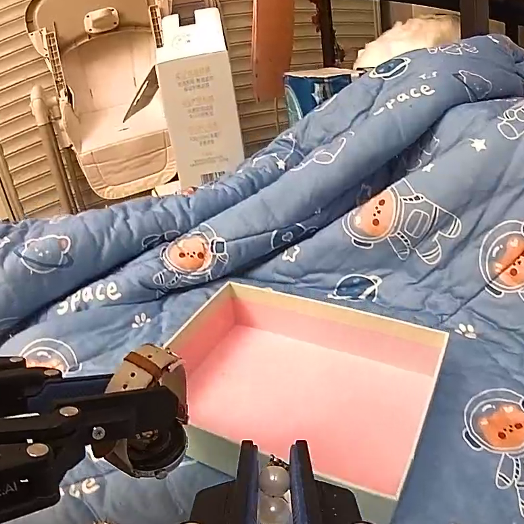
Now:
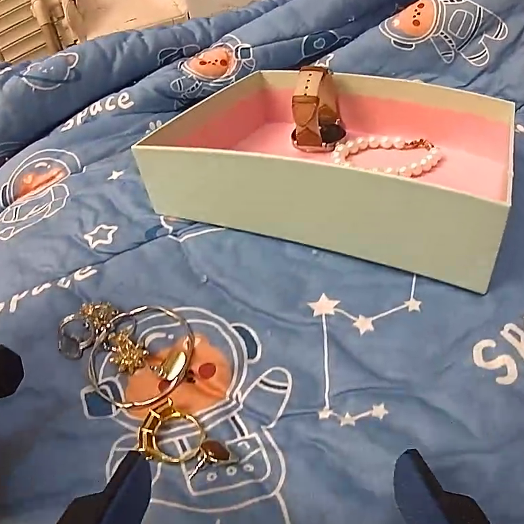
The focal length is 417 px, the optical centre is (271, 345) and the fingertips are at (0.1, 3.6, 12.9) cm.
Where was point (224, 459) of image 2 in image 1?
out of view
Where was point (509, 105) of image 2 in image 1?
[442, 333]
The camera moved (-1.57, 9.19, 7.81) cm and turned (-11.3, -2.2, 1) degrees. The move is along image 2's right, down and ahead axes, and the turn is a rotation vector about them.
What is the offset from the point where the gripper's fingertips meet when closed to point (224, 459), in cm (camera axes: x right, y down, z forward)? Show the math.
In image 1: out of view, so can't triangulate
Depth by eye: about 14.3 cm
Right of the camera: about -1.7 cm
Down from the camera: about 4.1 cm
Offset = (right, down, depth) - fingertips = (-1.7, 4.1, 14.3) - (0.1, 3.6, 12.9) = (-1.8, 0.5, 1.4) cm
If I closed now, would that point be between the fingertips? maybe
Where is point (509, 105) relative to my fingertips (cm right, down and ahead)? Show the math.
In image 1: (442, 333)
Lens distortion: too large to triangulate
Depth by eye: about 20.9 cm
Right of the camera: about 15.8 cm
Down from the camera: about -15.9 cm
Offset = (right, down, depth) - fingertips = (15.8, -15.9, 20.9) - (0.1, 3.6, 12.9) = (15.7, -19.5, 8.0) cm
If I closed now, would that point be between the fingertips? no
